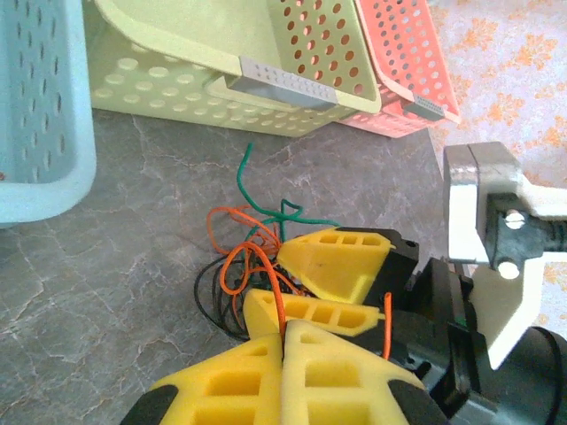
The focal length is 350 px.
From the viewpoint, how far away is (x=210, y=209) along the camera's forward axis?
0.237 m

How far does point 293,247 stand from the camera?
0.203 meters

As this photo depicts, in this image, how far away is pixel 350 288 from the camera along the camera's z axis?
197mm

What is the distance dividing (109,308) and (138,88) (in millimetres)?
115

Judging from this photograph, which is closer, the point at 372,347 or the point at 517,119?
the point at 372,347

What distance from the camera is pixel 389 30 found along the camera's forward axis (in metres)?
0.471

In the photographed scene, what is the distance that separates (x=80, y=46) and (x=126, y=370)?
0.150 m

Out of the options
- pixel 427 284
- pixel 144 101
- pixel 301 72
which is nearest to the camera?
pixel 427 284

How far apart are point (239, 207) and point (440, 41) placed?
60.6cm

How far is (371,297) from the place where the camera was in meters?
0.194

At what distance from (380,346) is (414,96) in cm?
25.8

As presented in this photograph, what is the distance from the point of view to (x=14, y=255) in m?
0.157

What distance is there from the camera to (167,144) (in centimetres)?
22.6

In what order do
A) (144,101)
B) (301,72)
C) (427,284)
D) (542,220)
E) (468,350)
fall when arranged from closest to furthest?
(542,220), (468,350), (427,284), (144,101), (301,72)

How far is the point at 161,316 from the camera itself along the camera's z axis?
0.197 meters

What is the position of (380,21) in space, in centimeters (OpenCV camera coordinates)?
(14.1, -26.6, 48.0)

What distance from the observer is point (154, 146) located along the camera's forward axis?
0.720 feet

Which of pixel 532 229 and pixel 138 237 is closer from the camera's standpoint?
pixel 532 229

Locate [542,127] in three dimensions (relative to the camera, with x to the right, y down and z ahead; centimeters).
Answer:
(42.2, -13.8, 55.3)

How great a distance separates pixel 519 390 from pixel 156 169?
0.214m

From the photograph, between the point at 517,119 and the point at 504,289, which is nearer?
the point at 504,289

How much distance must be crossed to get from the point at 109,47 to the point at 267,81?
0.240ft

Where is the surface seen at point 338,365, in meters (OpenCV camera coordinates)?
(0.012, 0.030, 0.069)
